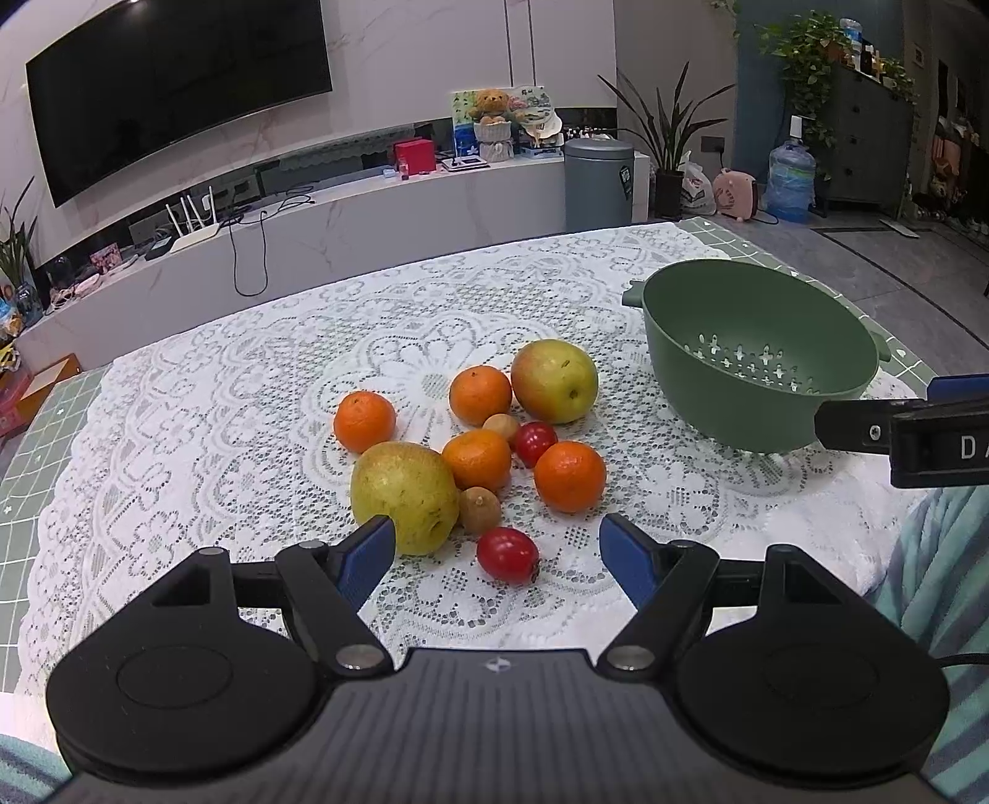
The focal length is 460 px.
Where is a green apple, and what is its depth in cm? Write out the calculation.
Position in the image: (554, 378)
Endpoints: (511, 381), (598, 381)
Apparent size = 598 - 511 = 87 px
Real size ≈ 6.2 cm
Distance from the camera = focal length · real size / apparent size = 460 · 6.2 / 87 = 32.8 cm
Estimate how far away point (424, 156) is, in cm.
150.8
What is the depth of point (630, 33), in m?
1.463
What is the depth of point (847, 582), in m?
0.217
